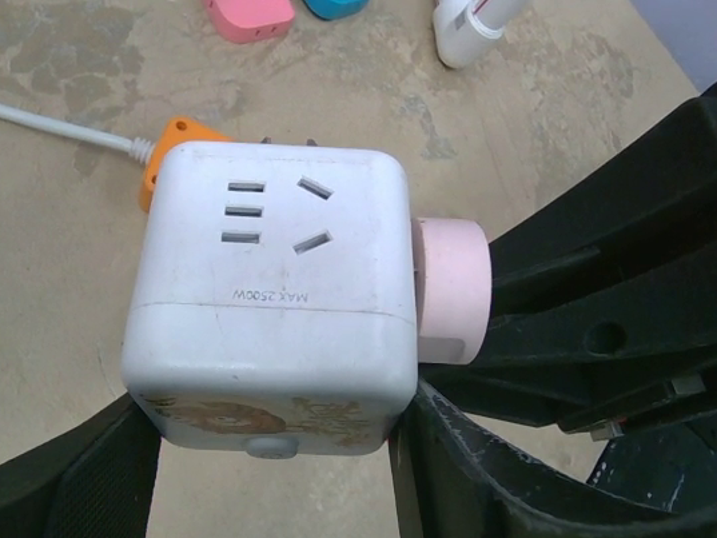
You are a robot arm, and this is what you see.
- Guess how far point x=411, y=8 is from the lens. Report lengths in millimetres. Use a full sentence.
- The distance between the lens and point x=411, y=8 is 469 mm.
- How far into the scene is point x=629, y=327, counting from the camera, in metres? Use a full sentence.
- From the lens, point x=629, y=327 is about 0.141 m away.
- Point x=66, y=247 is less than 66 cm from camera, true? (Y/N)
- Y
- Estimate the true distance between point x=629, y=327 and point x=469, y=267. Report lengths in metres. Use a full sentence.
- distance from point x=629, y=327 to point x=469, y=267 is roughly 0.044 m
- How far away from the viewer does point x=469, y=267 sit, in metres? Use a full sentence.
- The z-distance from the camera to point x=469, y=267 is 0.130 m.
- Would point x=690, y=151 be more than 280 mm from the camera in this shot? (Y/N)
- N
